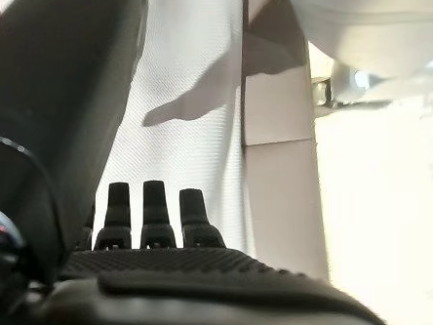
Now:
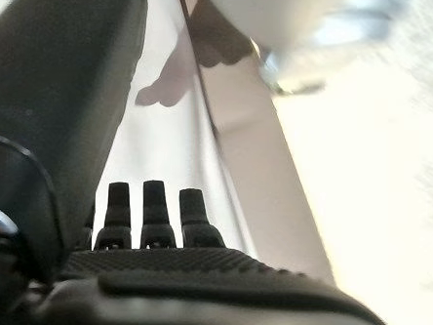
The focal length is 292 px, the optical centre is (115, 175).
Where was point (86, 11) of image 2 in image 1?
on the gripper
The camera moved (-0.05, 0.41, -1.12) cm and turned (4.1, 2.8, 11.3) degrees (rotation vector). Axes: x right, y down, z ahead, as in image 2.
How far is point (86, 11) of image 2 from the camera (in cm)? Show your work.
Same point in image 1: it moves with the camera, so can't triangulate
Depth ~ 7.0 cm
